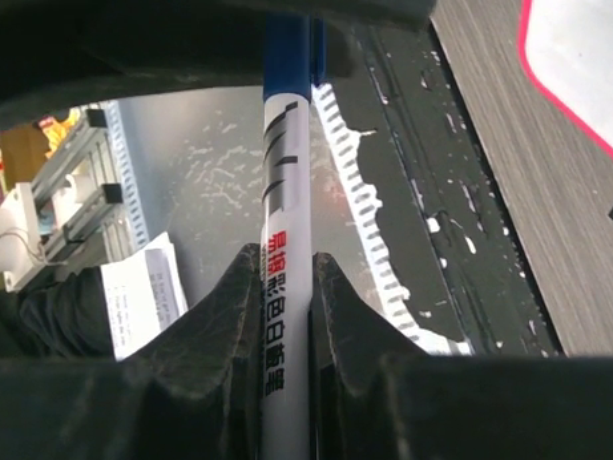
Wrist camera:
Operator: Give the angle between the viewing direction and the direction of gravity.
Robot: 45°
